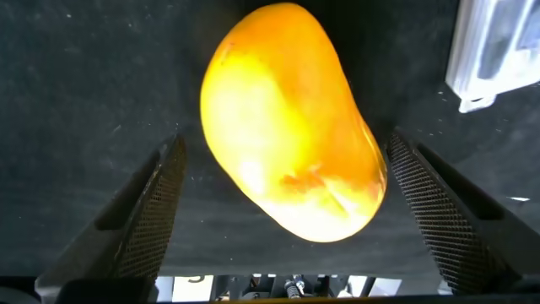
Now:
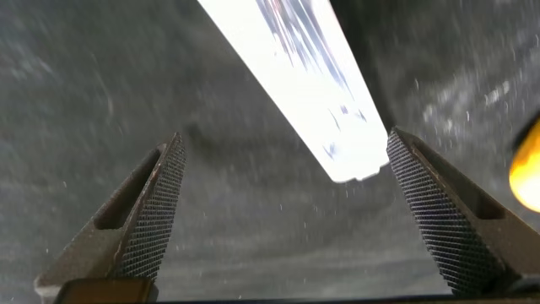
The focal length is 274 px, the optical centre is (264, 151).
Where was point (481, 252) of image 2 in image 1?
on the gripper
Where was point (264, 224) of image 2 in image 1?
hidden
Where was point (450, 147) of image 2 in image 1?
out of view
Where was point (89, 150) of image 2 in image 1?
out of view
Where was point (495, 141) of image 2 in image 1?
out of view
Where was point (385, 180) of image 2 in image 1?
[483, 122]
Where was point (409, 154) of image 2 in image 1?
on the gripper
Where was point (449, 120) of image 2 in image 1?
out of view
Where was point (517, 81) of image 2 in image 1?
out of view
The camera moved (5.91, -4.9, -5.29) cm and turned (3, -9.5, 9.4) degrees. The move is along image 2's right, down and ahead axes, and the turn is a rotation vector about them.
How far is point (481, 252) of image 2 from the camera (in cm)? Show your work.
Match in image 1: it moves with the camera, so can't triangulate
Depth ≈ 6.8 cm
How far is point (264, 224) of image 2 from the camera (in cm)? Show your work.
Match in image 1: hidden, so can't triangulate
Depth ≈ 20.3 cm
